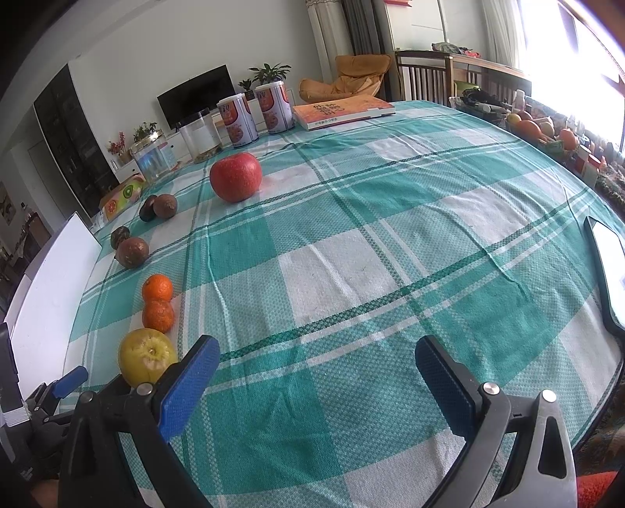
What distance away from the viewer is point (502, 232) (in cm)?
17.4

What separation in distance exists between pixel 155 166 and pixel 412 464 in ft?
2.10

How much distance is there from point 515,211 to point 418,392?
217 mm

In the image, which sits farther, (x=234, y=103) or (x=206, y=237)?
(x=234, y=103)

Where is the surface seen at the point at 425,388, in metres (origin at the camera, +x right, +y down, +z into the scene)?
(0.063, 0.069, 0.116)

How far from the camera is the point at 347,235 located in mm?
211

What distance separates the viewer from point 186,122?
0.41 meters

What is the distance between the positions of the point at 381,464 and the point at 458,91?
2.26 m

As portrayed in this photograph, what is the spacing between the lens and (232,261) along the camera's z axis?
0.724 feet

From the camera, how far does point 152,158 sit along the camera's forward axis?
412mm

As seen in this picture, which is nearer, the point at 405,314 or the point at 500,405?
the point at 500,405

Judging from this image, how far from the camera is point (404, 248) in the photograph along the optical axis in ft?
0.62

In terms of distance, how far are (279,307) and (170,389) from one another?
112 mm

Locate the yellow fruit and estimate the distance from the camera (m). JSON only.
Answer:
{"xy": [147, 362], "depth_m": 0.120}

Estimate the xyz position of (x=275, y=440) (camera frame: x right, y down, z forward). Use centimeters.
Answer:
(-2.4, 9.9, 11.1)

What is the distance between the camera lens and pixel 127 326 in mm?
193

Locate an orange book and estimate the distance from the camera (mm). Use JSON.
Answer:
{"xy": [344, 110], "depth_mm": 439}

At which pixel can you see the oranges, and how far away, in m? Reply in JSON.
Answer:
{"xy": [157, 288], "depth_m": 0.189}

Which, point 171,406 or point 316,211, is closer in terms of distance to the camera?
point 171,406

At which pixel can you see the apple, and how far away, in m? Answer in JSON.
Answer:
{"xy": [235, 177], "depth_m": 0.262}

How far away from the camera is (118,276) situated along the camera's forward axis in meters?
0.26
